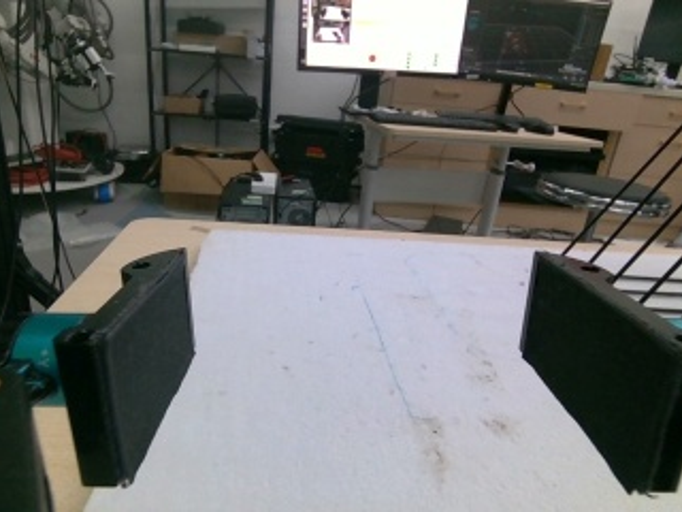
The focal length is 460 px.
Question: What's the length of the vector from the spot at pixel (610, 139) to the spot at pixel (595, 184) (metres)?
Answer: 1.677

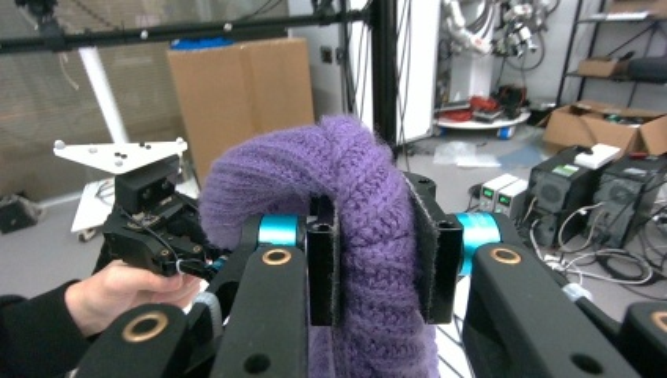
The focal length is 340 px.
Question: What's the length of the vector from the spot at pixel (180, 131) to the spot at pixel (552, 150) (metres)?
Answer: 2.703

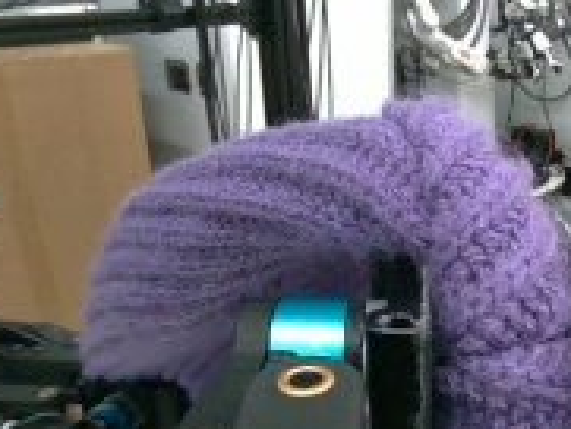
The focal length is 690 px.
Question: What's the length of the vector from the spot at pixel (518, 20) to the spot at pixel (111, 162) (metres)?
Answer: 1.857

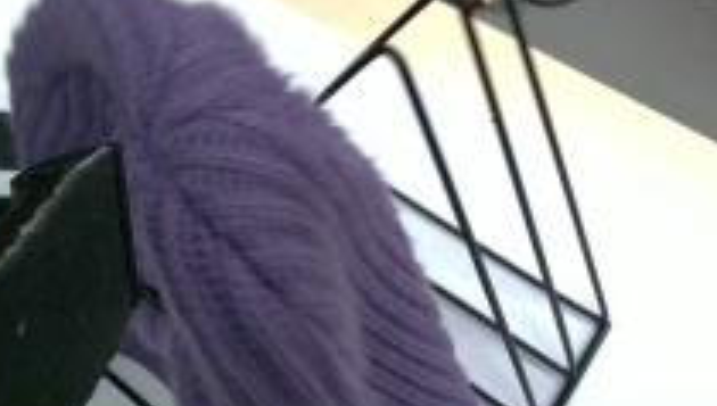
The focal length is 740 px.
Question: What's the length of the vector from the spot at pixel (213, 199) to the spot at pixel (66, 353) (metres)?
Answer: 0.040

